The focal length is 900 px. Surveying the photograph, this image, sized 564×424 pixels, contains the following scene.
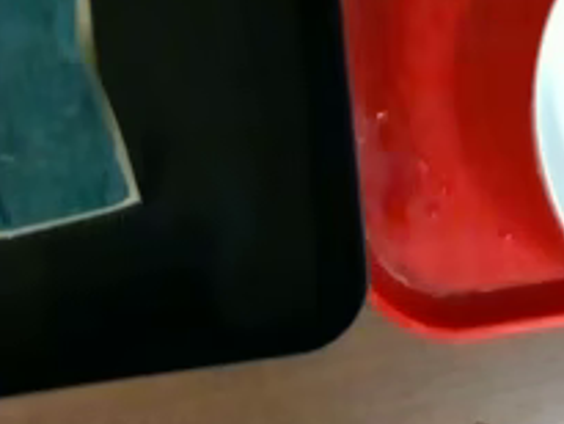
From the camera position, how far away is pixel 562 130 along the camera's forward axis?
0.343 metres

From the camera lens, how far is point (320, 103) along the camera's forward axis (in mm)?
328

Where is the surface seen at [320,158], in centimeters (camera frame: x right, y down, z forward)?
(1.5, -2.0, 33.2)

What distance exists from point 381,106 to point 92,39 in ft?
0.357

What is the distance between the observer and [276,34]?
0.332 metres

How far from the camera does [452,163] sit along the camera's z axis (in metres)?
0.348

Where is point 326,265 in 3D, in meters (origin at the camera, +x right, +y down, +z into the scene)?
(0.017, 0.020, 0.332)

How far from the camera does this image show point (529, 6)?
0.351 meters

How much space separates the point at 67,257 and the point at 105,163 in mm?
43

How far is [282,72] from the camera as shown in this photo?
33.3 centimetres

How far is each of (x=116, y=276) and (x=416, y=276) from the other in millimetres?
114

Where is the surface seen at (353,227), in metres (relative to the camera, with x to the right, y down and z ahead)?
(0.026, 0.005, 0.313)

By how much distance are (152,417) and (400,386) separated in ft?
0.314

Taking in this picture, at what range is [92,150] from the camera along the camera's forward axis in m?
0.299

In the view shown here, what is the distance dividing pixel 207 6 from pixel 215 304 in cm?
10.8

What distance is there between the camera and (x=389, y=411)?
13.86 inches

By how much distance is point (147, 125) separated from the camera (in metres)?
0.326

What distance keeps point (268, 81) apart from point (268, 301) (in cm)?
8.2
